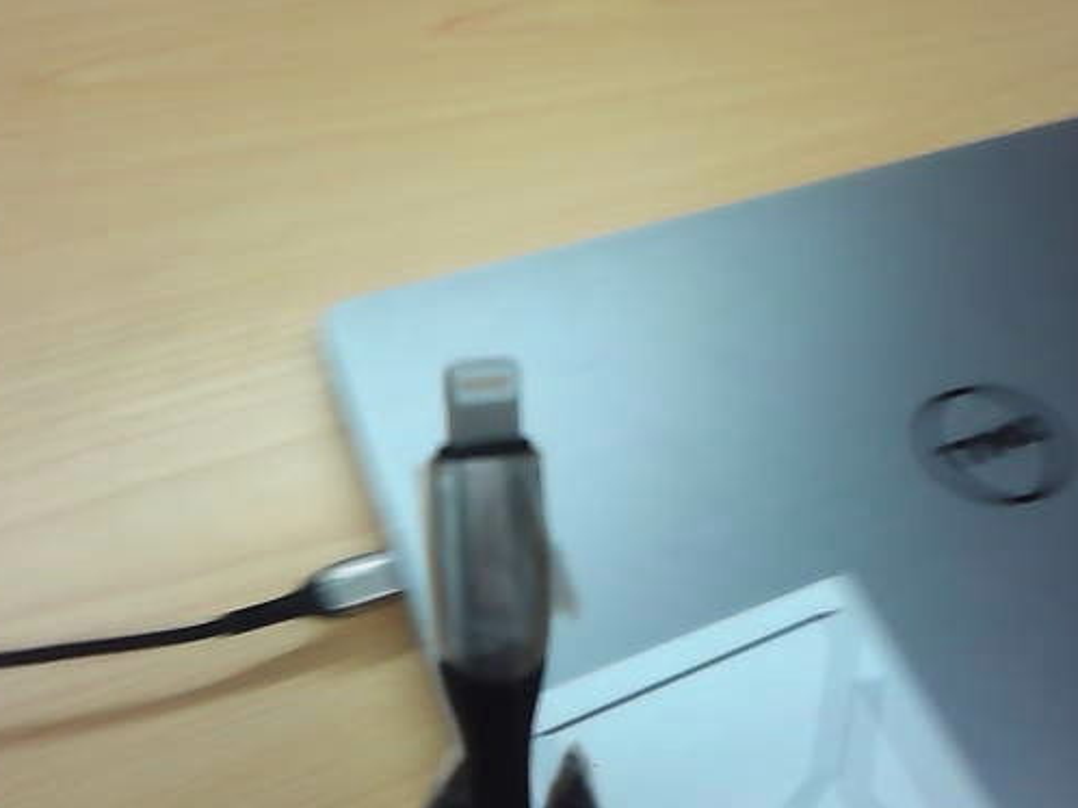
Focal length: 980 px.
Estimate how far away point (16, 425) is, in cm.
27.1
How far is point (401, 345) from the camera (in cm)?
27.5
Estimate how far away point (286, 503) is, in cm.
26.4
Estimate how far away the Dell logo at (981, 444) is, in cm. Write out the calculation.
Real size ≈ 4.6 cm
Opposite edges: (914, 444), (1072, 444)
Size in pixels = 1072 − 914 = 158 px
Depth = focal length × real size / size in pixels = 980 × 4.6 / 158 = 28.5 cm
